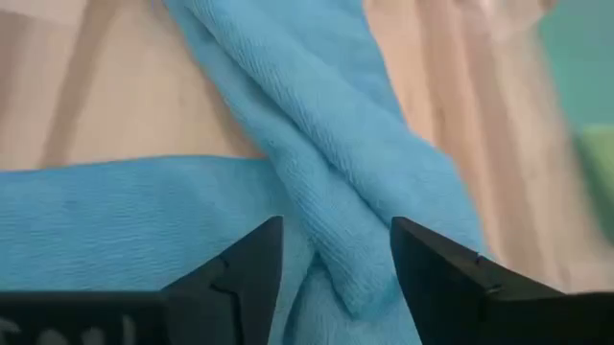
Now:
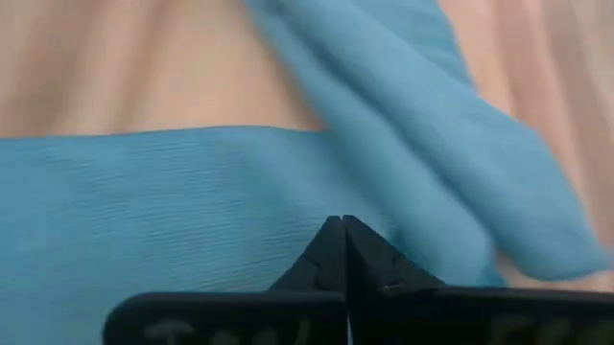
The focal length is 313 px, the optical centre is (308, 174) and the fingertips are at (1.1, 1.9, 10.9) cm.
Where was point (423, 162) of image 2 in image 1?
[344, 186]
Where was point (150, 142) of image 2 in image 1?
[80, 175]
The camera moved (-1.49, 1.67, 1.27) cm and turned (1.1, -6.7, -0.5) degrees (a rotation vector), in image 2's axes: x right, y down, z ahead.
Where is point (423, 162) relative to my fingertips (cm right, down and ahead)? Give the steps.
In image 1: (344, 186)
Lens distortion: small
With the camera's turn undone = (344, 186) rotated by (-1.1, 6.7, 0.5) degrees = (382, 193)
Disparity in x = 382 − 423 = -41 px
Pixels from centre = 382 − 308 = 74 px
Depth = (focal length × move right − pixels from centre × move ahead) / disparity = (313 × (-1.49) − 74 × 1.27) / (-41) = (-466.37 − 93.98) / (-41) = -560.35 / (-41) = 13.7 cm
Right of the camera = (x − centre x) × depth / focal length = (423 − 308) × 13.7 / 313 = 5.0 cm
Down from the camera = (y − centre y) × depth / focal length = (162 − 174) × 13.7 / 313 = -0.5 cm
From the fingertips = (right, down, depth) − fingertips = (5.0, -0.5, 13.7) − (1.1, 1.9, 10.9) = (3.9, -2.4, 2.8) cm
Would closing now pinch that exact spot? no
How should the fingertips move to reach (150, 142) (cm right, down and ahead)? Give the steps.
In image 1: (80, 175)
Lens distortion: small
With the camera's turn undone = (80, 175) rotated by (-1.1, 6.7, 0.5) degrees = (132, 179)
Disparity in y = 179 − 142 = 37 px
Pixels from centre = 179 − 174 = 5 px
Depth = (focal length × move down − pixels from centre × move ahead) / disparity = (313 × 1.67 − 5 × 1.27) / 37 = (522.71 − 6.35) / 37 = 516.36 / 37 = 14.0 cm
Right of the camera = (x − centre x) × depth / focal length = (150 − 308) × 14.0 / 313 = -7.1 cm
Down from the camera = (y − centre y) × depth / focal length = (142 − 174) × 14.0 / 313 = -1.4 cm
From the fingertips = (right, down, depth) − fingertips = (-7.1, -1.4, 14.0) − (1.1, 1.9, 10.9) = (-8.2, -3.3, 3.1) cm
Would closing now pinch that exact spot? no
